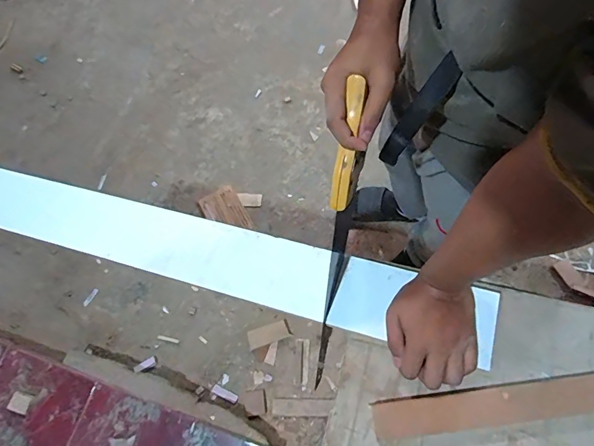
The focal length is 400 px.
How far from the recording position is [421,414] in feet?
1.524

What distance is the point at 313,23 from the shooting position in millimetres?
1643

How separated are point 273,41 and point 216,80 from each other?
291 mm

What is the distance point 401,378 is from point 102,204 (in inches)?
20.28

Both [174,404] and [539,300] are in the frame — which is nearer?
[539,300]

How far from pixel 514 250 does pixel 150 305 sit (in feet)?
3.940

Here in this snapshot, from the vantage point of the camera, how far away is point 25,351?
118.2 centimetres

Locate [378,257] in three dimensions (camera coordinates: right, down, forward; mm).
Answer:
(269, 112, 1291)

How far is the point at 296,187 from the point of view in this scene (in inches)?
54.55

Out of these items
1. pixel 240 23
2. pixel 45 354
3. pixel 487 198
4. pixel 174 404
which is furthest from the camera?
pixel 240 23

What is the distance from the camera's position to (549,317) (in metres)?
0.489

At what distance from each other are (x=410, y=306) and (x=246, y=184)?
39.69 inches

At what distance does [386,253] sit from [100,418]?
947 millimetres

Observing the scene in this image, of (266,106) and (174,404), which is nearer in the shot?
(174,404)

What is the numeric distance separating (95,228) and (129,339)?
76.0cm

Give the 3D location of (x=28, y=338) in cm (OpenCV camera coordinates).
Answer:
(-83.8, 36.1, 127.0)

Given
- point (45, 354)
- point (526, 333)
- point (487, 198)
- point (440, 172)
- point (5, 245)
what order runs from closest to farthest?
point (487, 198)
point (526, 333)
point (440, 172)
point (45, 354)
point (5, 245)

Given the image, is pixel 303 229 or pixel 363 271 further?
pixel 303 229

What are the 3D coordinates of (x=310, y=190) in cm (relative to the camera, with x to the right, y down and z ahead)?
(5.0, -11.4, 137.1)

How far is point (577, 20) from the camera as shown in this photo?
0.205m

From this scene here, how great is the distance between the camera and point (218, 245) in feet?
1.882

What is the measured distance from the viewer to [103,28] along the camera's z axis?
177.3 cm

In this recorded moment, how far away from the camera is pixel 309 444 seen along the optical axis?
1.079 metres
